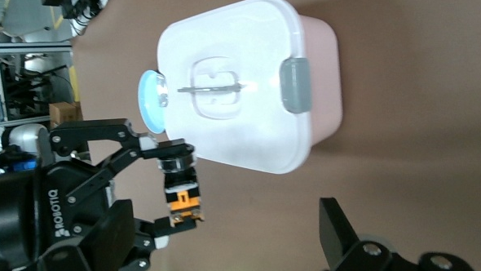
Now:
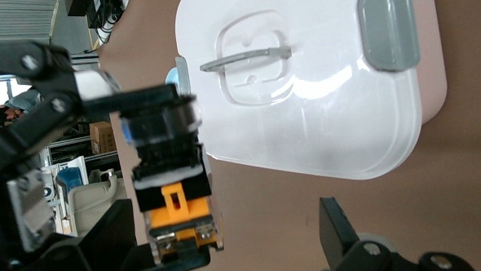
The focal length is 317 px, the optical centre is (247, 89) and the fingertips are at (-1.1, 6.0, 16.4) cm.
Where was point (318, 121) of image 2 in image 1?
[254, 135]
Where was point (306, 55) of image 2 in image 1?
[249, 92]
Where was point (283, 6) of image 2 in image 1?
[237, 57]
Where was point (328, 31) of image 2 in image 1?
[263, 81]
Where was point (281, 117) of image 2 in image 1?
[232, 129]
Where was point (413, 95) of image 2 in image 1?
[307, 127]
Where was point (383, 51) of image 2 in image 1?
[290, 101]
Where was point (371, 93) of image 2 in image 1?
[284, 123]
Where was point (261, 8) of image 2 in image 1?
[223, 55]
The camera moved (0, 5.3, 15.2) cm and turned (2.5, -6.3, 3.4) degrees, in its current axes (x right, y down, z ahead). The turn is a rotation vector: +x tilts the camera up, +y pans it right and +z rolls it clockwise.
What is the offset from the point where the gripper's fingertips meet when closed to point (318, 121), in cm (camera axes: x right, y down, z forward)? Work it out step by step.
Match in image 1: (254, 135)
Lens distortion: small
With the camera's turn undone = (254, 135) rotated by (-2.5, 6.3, -3.4) degrees = (292, 148)
Disparity in y = 148 − 121 = 27 px
Pixels from centre = 148 − 89 = 59 px
Depth = (focal length × move down − pixels from centre × move ahead) / disparity = (317 × 5.3 − 59 × 15.2) / 27 = (1680.1 − 896.8) / 27 = 783.3 / 27 = 29.0 cm
Right of the camera = (x − centre x) × depth / focal length = (318 − 247) × 29.0 / 317 = 6.5 cm
Down from the camera = (y − centre y) × depth / focal length = (121 − 89) × 29.0 / 317 = 2.9 cm
From the fingertips = (right, down, depth) − fingertips = (6.5, 2.9, 29.0) − (-1.1, 6.0, 16.4) = (7.6, -3.1, 12.6) cm
Would the fingertips close on that exact spot? no
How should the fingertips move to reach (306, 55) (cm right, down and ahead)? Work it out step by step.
Match in image 1: (249, 92)
Lens distortion: small
With the camera's turn undone = (249, 92) rotated by (-2.5, 6.3, -3.4) degrees = (285, 105)
Disparity in y = 105 − 55 = 50 px
Pixels from centre = 105 − 89 = 16 px
Depth = (focal length × move down − pixels from centre × move ahead) / disparity = (317 × 5.3 − 16 × 15.2) / 50 = (1680.1 − 243.2) / 50 = 1436.9 / 50 = 28.7 cm
Right of the camera = (x − centre x) × depth / focal length = (306 − 247) × 28.7 / 317 = 5.3 cm
Down from the camera = (y − centre y) × depth / focal length = (55 − 89) × 28.7 / 317 = -3.1 cm
From the fingertips = (right, down, depth) − fingertips = (5.3, -3.1, 28.7) − (-1.1, 6.0, 16.4) = (6.4, -9.1, 12.3) cm
Would the fingertips close on that exact spot? no
